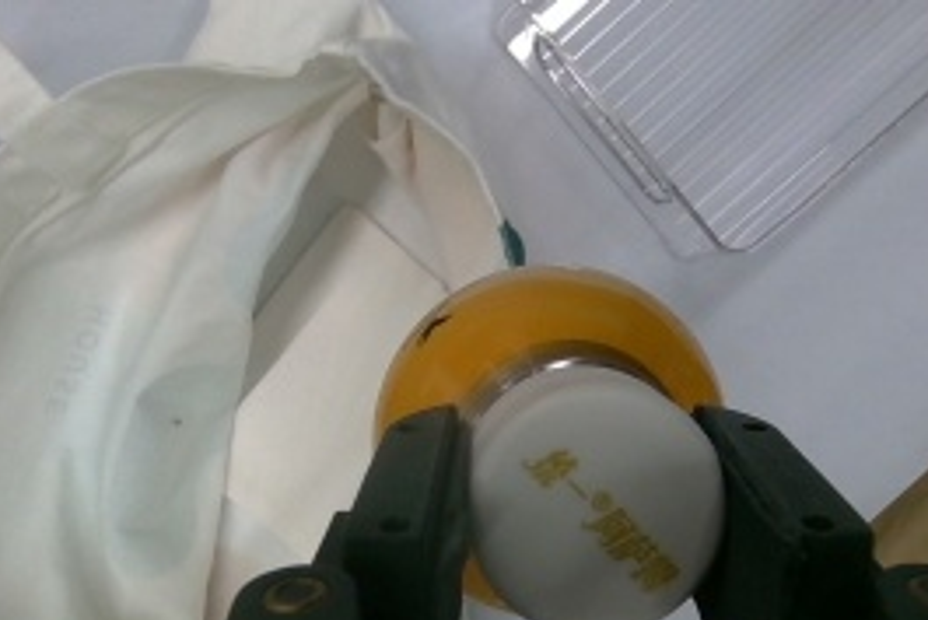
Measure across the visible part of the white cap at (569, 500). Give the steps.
Physical size ≈ 2.9 cm
Endpoints: (474, 500), (719, 500)
Size in pixels = 719 - 474 = 245 px
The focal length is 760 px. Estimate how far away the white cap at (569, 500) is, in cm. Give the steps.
Depth = focal length × physical size / size in pixels = 760 × 2.9 / 245 = 9.0 cm
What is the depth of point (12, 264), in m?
0.296
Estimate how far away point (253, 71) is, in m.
0.243
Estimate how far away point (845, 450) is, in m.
0.393
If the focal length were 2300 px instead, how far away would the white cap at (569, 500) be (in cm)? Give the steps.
Depth = focal length × physical size / size in pixels = 2300 × 2.9 / 245 = 27.2 cm
